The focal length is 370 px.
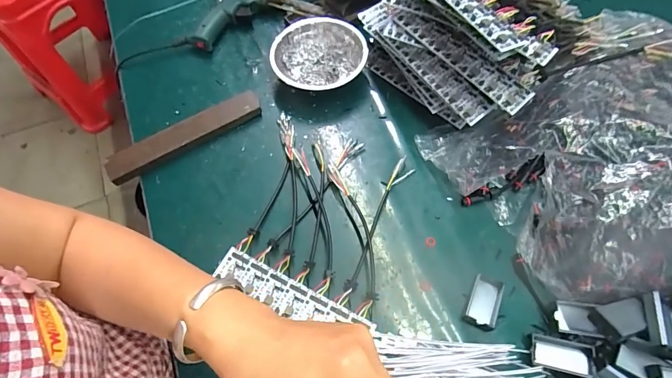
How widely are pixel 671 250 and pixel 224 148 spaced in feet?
1.58

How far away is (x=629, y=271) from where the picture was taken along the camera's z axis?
13.59 inches

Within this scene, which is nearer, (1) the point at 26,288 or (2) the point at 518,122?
(1) the point at 26,288

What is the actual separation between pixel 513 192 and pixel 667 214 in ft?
0.46

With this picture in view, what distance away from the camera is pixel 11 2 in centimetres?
97.7

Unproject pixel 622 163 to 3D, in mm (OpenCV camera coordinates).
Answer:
(286, -26, 370)

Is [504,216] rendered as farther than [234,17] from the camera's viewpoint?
No

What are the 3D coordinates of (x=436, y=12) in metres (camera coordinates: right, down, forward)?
(0.112, -0.197, 0.415)

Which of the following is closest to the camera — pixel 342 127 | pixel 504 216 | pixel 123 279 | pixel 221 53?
pixel 123 279

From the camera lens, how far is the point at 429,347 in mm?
365

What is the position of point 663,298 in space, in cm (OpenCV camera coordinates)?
(29.5, 9.9, 33.5)

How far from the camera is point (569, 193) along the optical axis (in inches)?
14.56

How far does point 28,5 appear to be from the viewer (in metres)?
0.98

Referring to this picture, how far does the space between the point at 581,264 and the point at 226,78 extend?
0.49 meters

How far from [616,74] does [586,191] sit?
5.93 inches

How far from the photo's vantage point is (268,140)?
0.47 meters

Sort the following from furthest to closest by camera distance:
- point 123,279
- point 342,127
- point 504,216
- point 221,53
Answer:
point 221,53, point 342,127, point 504,216, point 123,279

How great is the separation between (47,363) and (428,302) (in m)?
0.32

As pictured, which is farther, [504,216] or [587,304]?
[504,216]

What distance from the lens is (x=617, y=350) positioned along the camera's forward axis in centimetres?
34.5

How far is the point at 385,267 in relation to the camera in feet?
1.34

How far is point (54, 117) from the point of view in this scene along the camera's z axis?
1.35 meters

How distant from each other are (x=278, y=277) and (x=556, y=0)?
49.4 centimetres
